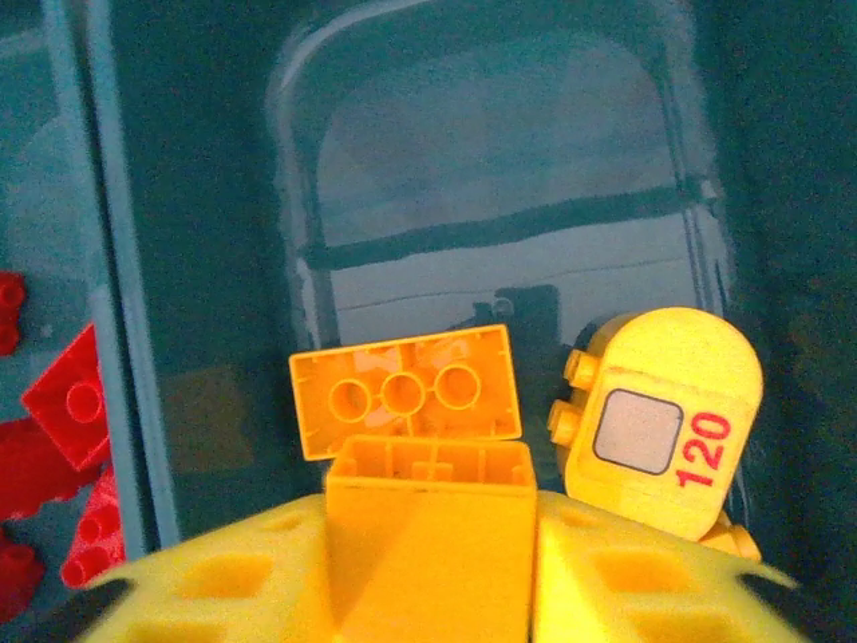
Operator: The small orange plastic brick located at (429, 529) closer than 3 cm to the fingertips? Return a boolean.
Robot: True
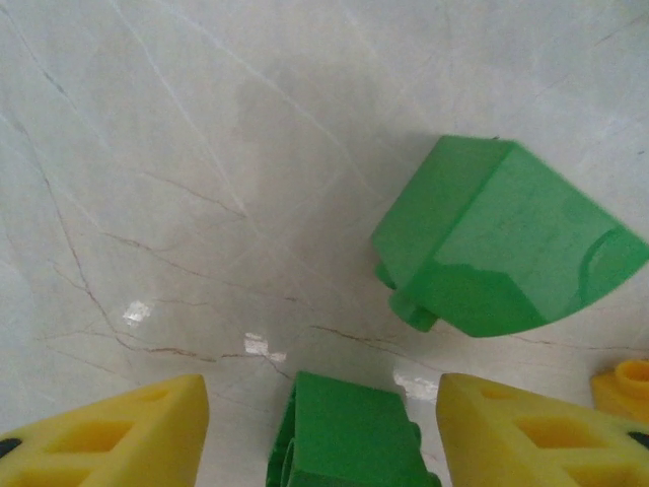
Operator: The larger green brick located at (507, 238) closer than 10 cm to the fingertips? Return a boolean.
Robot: True
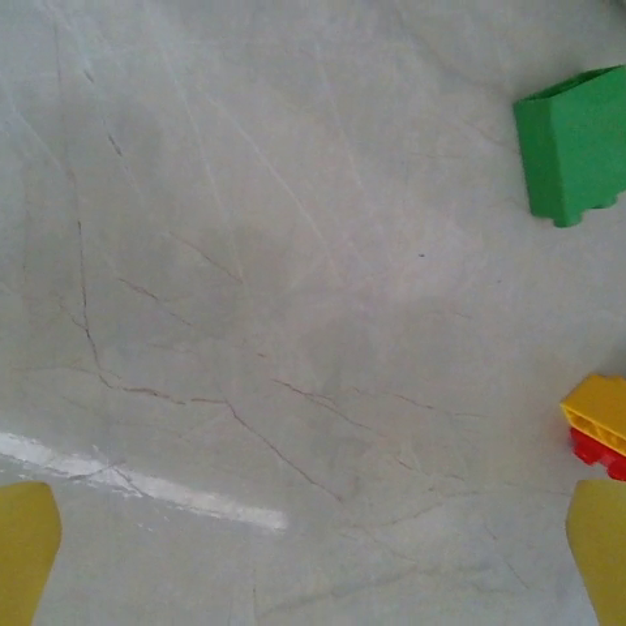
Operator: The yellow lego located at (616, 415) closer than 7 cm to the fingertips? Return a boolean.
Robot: False
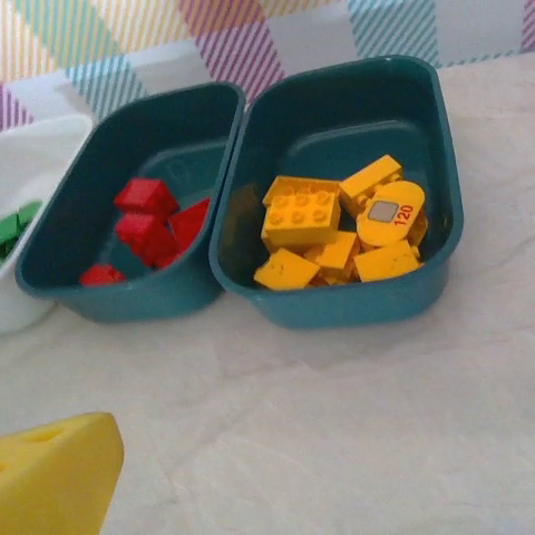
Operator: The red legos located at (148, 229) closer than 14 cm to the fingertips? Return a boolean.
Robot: False
